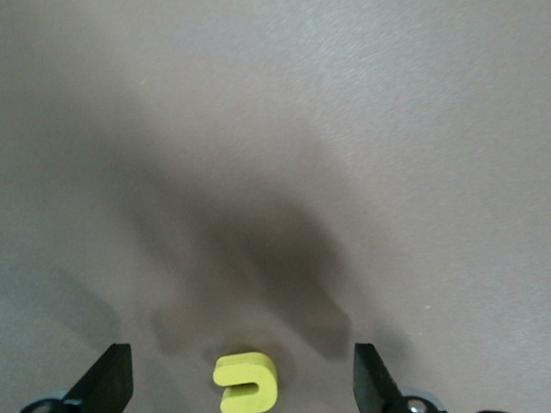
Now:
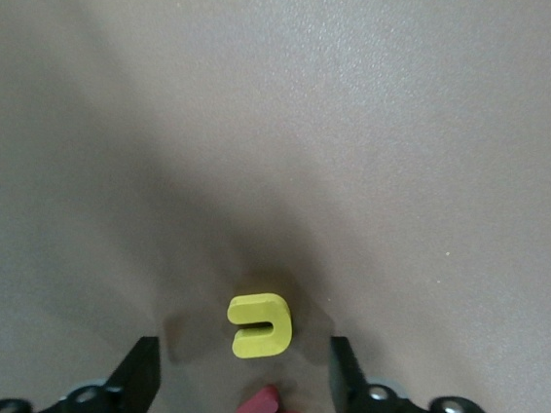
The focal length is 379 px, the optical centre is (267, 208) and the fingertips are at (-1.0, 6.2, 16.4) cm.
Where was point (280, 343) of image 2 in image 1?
[267, 401]
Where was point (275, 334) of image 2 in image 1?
[261, 393]
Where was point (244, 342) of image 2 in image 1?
[231, 402]
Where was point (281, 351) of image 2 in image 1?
[268, 408]
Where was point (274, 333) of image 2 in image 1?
[259, 393]
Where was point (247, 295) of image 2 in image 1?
[233, 355]
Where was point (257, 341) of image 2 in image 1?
[244, 400]
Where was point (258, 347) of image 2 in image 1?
[245, 406]
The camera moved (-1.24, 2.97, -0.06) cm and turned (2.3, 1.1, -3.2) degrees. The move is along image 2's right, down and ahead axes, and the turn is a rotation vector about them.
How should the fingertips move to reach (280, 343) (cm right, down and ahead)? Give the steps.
Same point in image 1: (267, 401)
Lens distortion: small
Corrected for the turn = (267, 401) rotated by (-2.3, -1.1, 3.2) degrees = (248, 420)
Shift in y = 420 - 343 = 77 px
Pixels from centre = 420 - 208 = 212 px
Depth = (focal length * move down - pixels from centre * move ahead) / shift = (379 * 2.97 - 212 * (-0.06)) / 77 = (1125.63 - (-12.72)) / 77 = 1138.35 / 77 = 14.8 cm
Right of the camera = (x - centre x) * depth / focal length = (280 - 267) * 14.8 / 379 = 0.5 cm
Down from the camera = (y - centre y) * depth / focal length = (343 - 208) * 14.8 / 379 = 5.3 cm
Offset = (right, down, depth) - fingertips = (0.5, 5.3, 14.8) - (-1.0, 6.2, 16.4) = (1.5, -0.9, -1.6) cm
Between the fingers? maybe
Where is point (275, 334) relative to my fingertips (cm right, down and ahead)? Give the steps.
Same point in image 1: (261, 393)
Lens distortion: small
Corrected for the turn = (261, 393) rotated by (-2.3, -1.1, 3.2) degrees = (243, 412)
Shift in y = 412 - 334 = 78 px
Pixels from centre = 412 - 208 = 204 px
Depth = (focal length * move down - pixels from centre * move ahead) / shift = (379 * 2.97 - 204 * (-0.06)) / 78 = (1125.63 - (-12.24)) / 78 = 1137.87 / 78 = 14.6 cm
Right of the camera = (x - centre x) * depth / focal length = (275 - 267) * 14.6 / 379 = 0.3 cm
Down from the camera = (y - centre y) * depth / focal length = (334 - 208) * 14.6 / 379 = 4.9 cm
Offset = (right, down, depth) - fingertips = (0.3, 4.9, 14.6) - (-1.0, 6.2, 16.4) = (1.3, -1.3, -1.8) cm
Between the fingers? maybe
